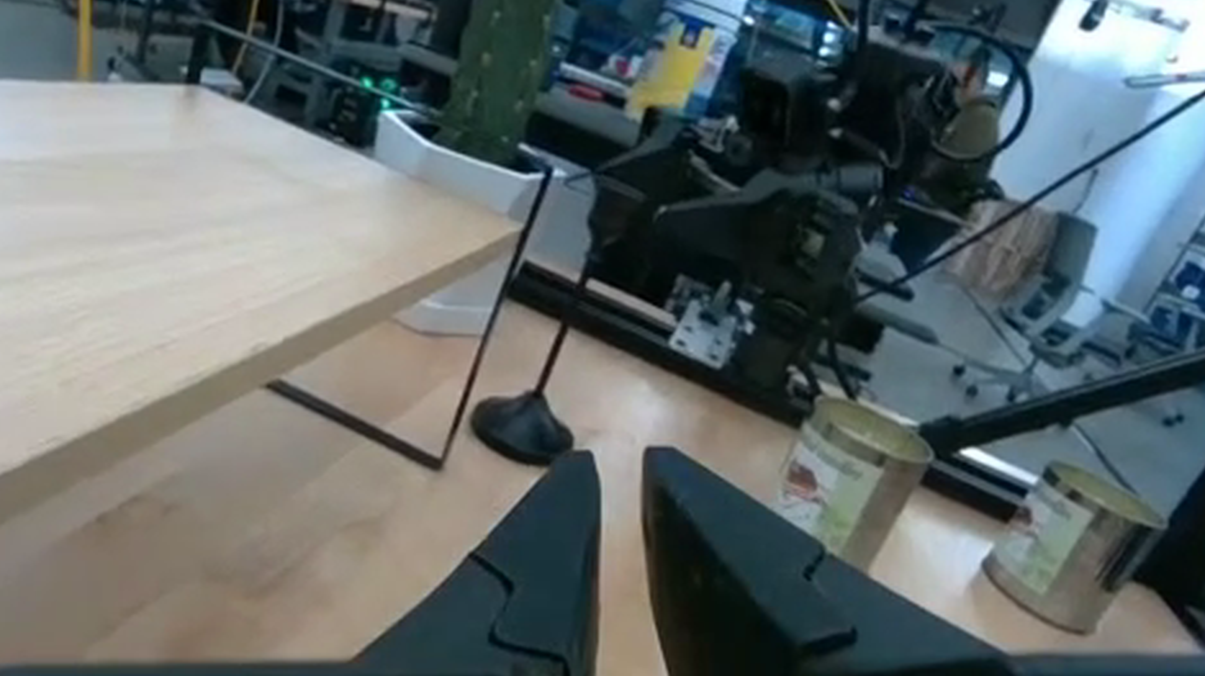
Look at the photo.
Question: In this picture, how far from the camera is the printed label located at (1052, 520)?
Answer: 55.0 cm

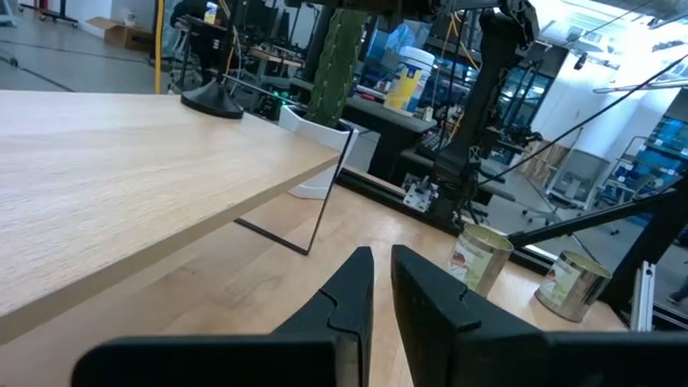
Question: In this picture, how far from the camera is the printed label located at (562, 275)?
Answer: 55.1 cm

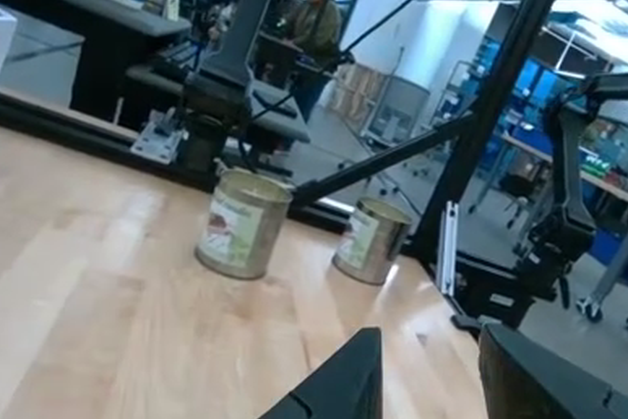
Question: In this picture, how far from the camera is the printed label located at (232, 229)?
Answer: 50.9 cm

